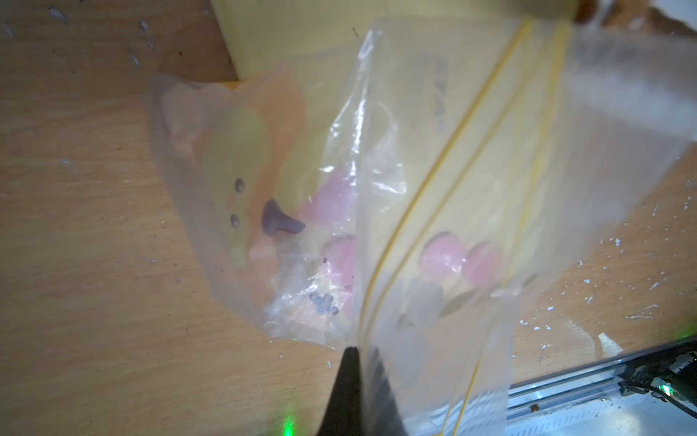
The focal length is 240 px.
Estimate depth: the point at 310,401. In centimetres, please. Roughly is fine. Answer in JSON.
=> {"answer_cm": 27}
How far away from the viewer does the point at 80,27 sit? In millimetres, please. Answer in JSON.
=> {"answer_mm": 124}
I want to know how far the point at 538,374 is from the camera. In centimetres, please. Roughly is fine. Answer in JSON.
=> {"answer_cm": 35}
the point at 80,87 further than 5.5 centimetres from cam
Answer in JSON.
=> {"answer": true}
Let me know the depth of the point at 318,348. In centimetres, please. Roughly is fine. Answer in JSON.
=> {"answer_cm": 25}
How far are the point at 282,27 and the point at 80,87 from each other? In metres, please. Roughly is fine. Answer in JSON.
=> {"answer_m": 0.11}
